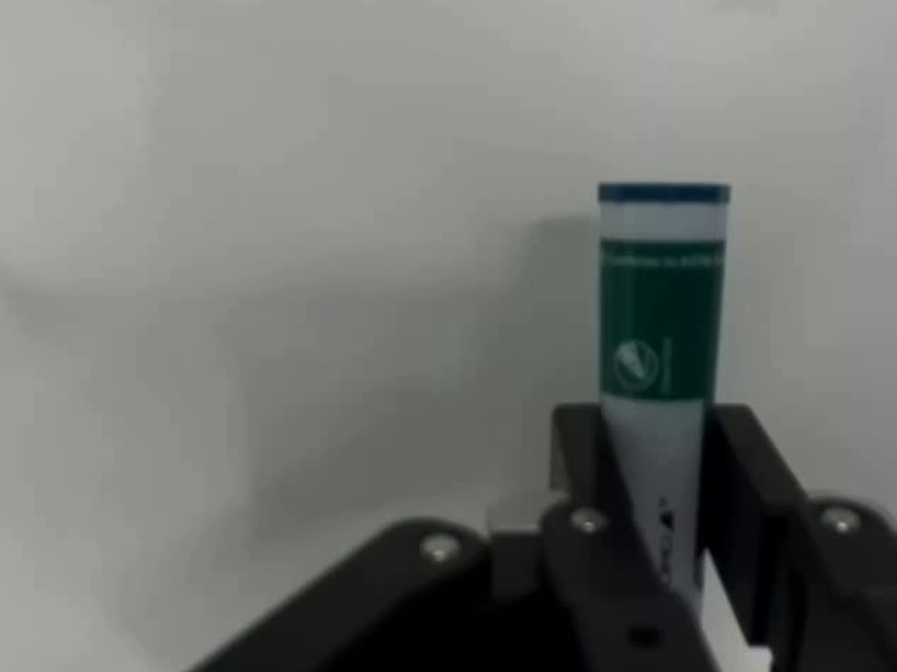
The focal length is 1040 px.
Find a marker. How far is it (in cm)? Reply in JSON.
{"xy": [663, 220], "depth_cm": 15.5}
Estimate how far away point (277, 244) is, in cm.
20.8
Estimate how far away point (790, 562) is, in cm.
12.8
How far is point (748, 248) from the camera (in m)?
0.205
